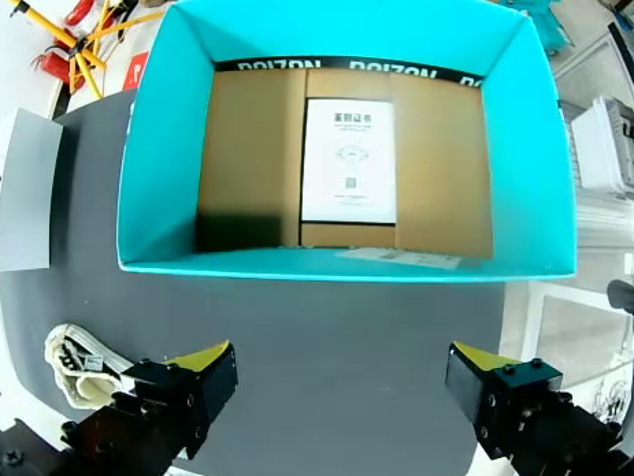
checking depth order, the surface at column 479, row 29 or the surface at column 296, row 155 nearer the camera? The surface at column 479, row 29 is closest.
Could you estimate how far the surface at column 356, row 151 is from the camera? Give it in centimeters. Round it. The depth is 35 centimetres.
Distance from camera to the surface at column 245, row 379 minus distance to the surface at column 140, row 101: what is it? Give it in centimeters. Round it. About 14 centimetres.
